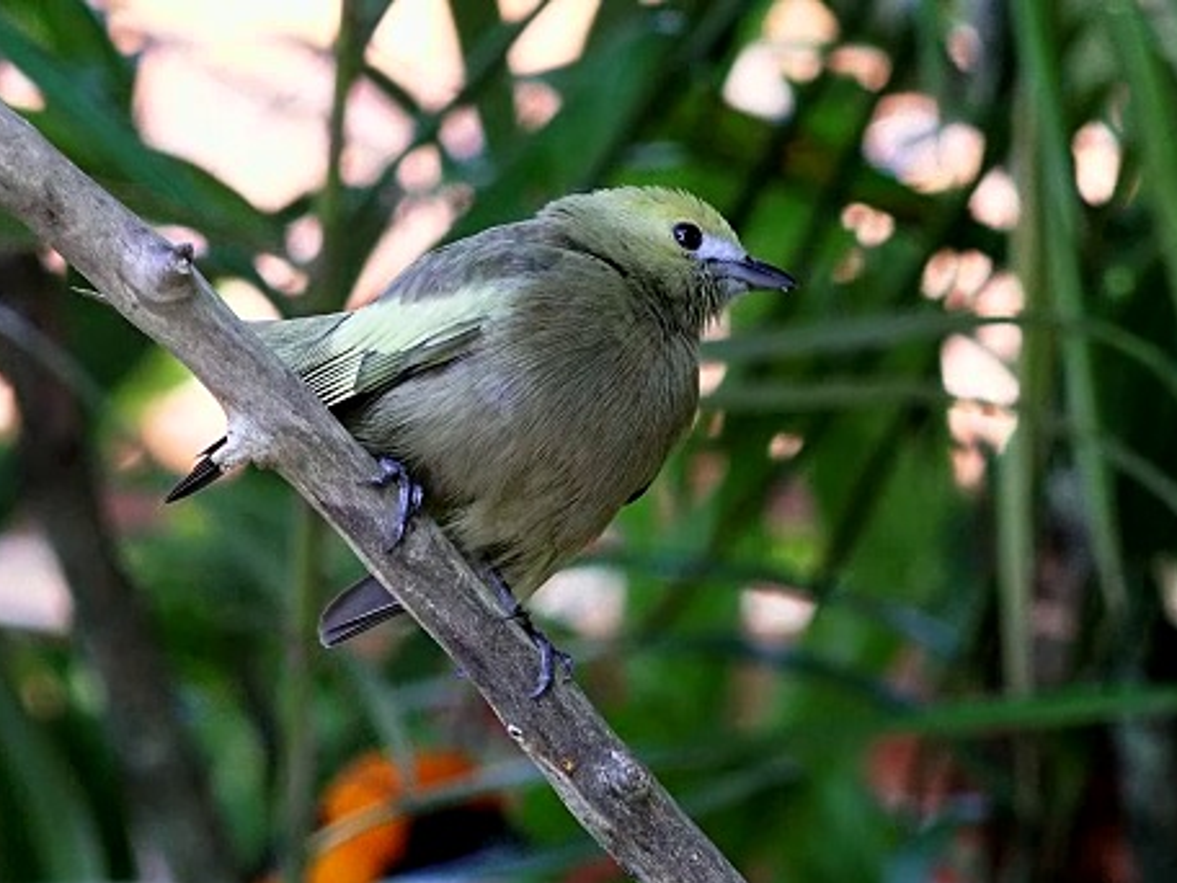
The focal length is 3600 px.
Can you tell how far the bird at (x=525, y=378) is from the camera?
Answer: The bird at (x=525, y=378) sits about 62.6 cm away.
Estimate the distance from the camera to the point at (x=749, y=130).
Answer: It's roughly 82.6 cm from the lens.
In this image, is the point at (x=140, y=719) over 100 cm away from the camera? Write 1 for yes and 0 for no.
Answer: 0
